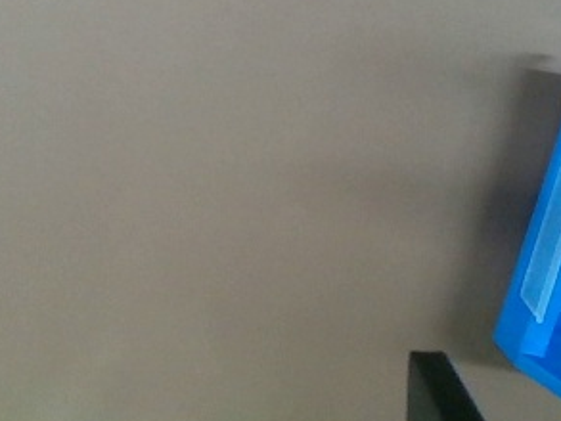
Checking: how far is point (351, 274) from my camera right now (inches)? Just the number. 26.2
What distance separates point (403, 236) from the camera (inches)? Just the number. 25.7
How much distance separates the camera from point (228, 293) (inches)? Just the number. 26.5
Please verify whether the lens is less than 10 in from point (234, 288). Return a boolean. False
Give an estimate of the distance between point (167, 356) and point (403, 383). Report lengths in inches. Just the number. 8.5
